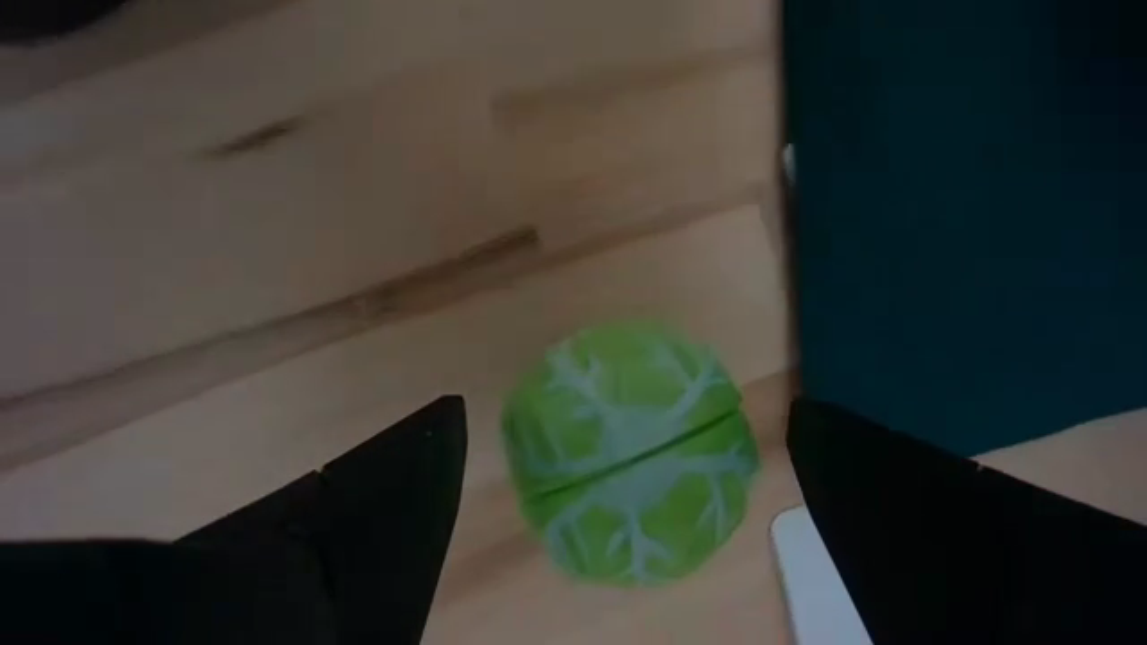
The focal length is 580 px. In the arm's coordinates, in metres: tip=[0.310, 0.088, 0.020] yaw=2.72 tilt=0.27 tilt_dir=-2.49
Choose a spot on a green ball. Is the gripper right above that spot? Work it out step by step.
Green ball: pixel (628, 454)
Where the gripper would land: (631, 429)
Offset right in the image ≈ -0.003 m
Offset up in the image ≈ -0.001 m
Image right, in the arm's axes = (cos(yaw), sin(yaw)) = (cos(2.72), sin(2.72)) = (-0.912, 0.409)
Image up, in the arm's axes = (-sin(yaw), cos(yaw)) = (-0.409, -0.912)
Move = offset right × image right + offset up × image up = -0.003 × (-0.912, 0.409) + (-0.001) × (-0.409, -0.912) = (0.003, 0.000) m
Goal = tip + move = (0.310, 0.088) + (0.003, 0.000) = (0.313, 0.088) m
Length of the move = √(0.003² + 0.000²) = 0.003 m
Lined up (within 0.02 m)? 0.003 < 0.02, so yes
